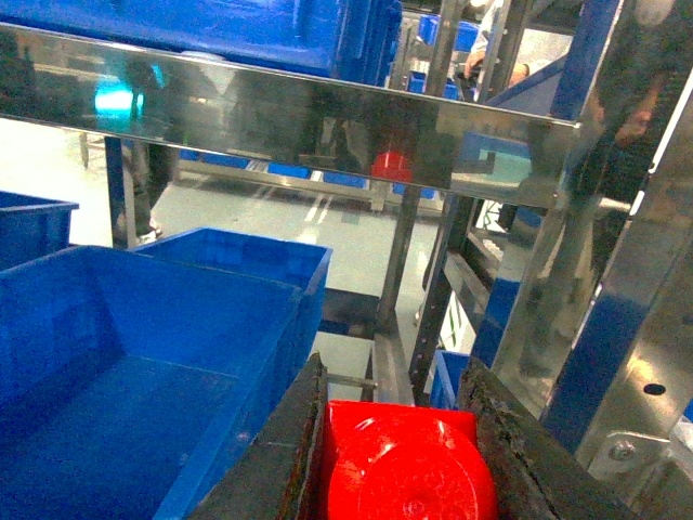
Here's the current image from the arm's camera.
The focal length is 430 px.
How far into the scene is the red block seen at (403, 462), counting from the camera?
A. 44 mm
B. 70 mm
B
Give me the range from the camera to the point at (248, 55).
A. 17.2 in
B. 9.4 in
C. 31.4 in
B
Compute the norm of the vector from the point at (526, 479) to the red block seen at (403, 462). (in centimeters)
2.0 cm
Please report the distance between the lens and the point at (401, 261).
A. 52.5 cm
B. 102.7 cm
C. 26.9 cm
B
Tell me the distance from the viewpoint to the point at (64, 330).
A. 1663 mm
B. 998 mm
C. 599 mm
C
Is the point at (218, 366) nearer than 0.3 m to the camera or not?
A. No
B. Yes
A
